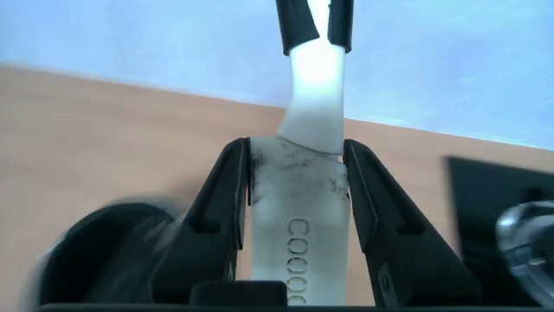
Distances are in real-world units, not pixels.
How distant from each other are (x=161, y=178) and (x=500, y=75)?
26.66 inches

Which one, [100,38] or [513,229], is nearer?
[513,229]

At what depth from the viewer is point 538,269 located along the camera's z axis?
16.97 inches

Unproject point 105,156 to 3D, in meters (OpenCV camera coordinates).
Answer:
(-0.382, 0.000, 0.629)

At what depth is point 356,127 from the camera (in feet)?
2.162

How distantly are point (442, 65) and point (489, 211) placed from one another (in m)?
0.280

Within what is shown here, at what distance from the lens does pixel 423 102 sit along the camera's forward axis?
0.594 metres

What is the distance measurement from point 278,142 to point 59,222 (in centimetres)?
57.1

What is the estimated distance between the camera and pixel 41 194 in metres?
0.562

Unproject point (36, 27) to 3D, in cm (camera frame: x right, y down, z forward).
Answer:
(-65.0, -35.1, 76.1)

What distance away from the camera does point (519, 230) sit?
1.528ft

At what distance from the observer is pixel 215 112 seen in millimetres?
727

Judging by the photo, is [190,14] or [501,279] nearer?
[501,279]

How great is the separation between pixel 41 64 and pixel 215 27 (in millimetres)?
664

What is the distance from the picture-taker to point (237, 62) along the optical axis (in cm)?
65.4

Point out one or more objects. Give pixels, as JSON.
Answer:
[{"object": "knife", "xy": [303, 216]}]

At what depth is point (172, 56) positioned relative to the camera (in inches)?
27.40
